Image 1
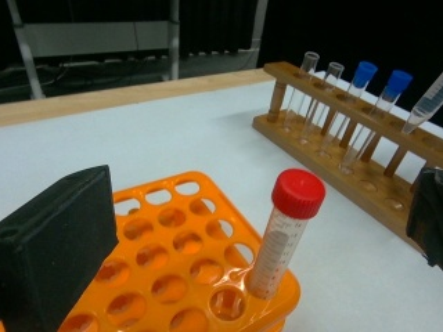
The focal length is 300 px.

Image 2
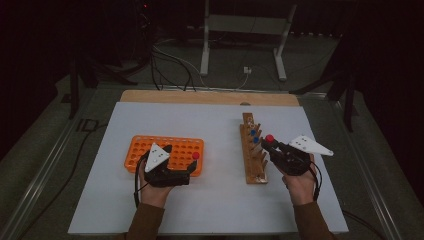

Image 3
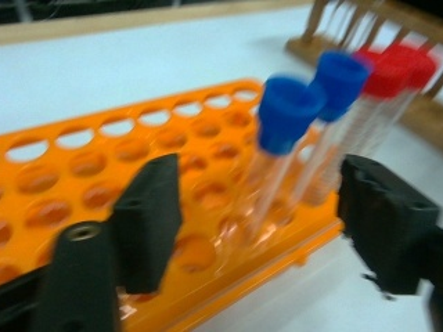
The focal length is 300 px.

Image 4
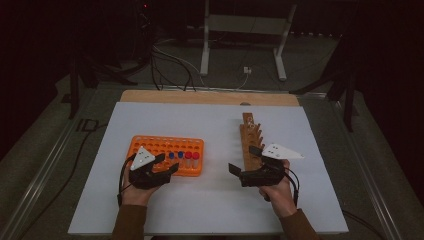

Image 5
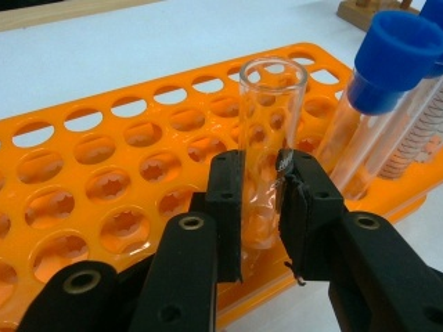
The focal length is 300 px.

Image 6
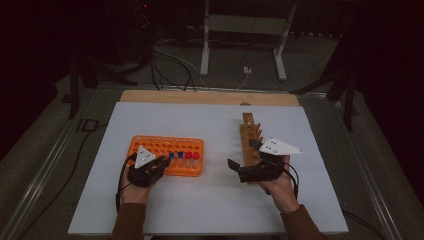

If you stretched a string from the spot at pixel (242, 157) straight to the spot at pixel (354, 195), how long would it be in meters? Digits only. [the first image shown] 0.126
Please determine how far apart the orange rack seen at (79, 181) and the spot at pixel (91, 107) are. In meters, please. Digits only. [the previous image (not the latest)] 0.047
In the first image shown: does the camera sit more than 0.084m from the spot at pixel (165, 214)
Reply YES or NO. YES
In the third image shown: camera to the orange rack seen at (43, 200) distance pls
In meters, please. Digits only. 0.135
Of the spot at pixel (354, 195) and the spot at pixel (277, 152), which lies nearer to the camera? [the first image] spot at pixel (354, 195)
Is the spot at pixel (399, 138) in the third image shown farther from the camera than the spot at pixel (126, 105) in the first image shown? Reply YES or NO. NO
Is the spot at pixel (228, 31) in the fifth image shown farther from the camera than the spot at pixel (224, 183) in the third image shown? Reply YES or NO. YES
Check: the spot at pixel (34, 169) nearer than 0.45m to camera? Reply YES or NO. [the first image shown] YES
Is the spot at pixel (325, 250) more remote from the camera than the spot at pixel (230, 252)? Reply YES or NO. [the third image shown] YES
